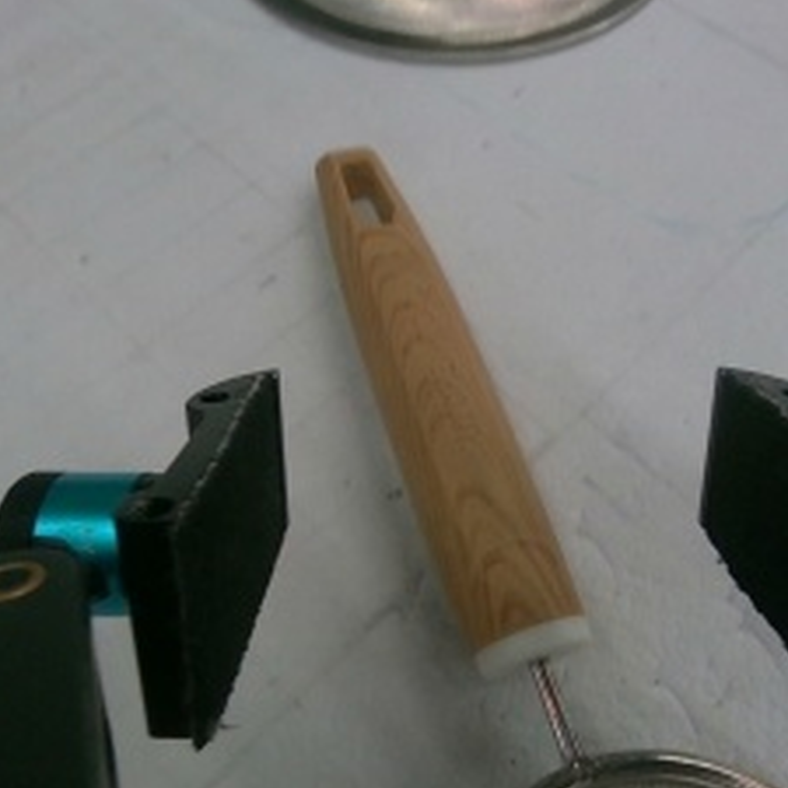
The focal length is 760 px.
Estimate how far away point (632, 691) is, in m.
0.134
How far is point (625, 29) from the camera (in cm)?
21.8
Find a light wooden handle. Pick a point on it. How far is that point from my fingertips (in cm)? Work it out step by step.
Where the fingertips would meet: at (475, 439), depth ≈ 11.2 cm
Light wooden handle: at (446, 432), depth ≈ 13.3 cm
Ahead = object depth − fingertip depth = 13.3 − 11.2 = 2.1 cm
Right of the fingertips ≈ -0.3 cm
Down from the fingertips ≈ 0.0 cm
Distance = √(ahead² + right² + down²) = √(2.1² + (-0.3)² + 0.0²) = 2.1 cm
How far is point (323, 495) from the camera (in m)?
0.151
